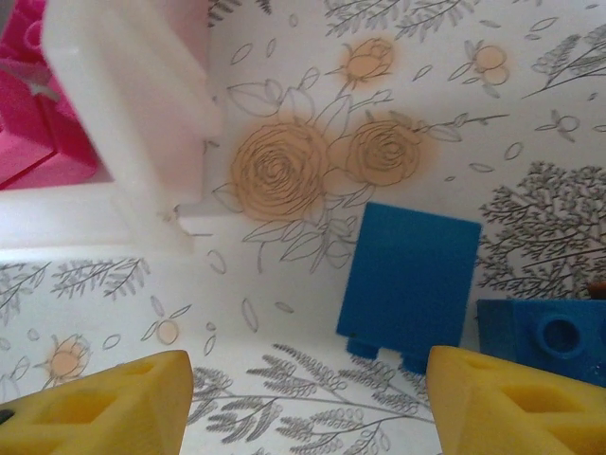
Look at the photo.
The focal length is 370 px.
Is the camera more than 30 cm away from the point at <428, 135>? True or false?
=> false
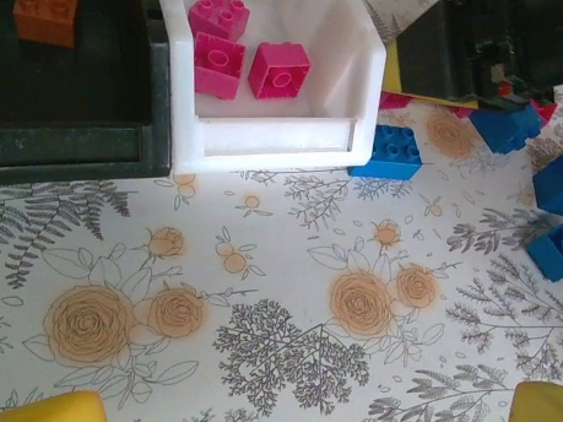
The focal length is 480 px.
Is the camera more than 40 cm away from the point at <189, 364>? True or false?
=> false
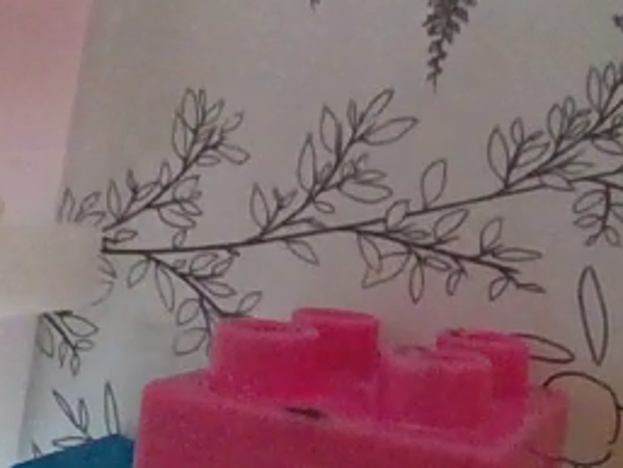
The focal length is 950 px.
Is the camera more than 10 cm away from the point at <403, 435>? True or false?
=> false
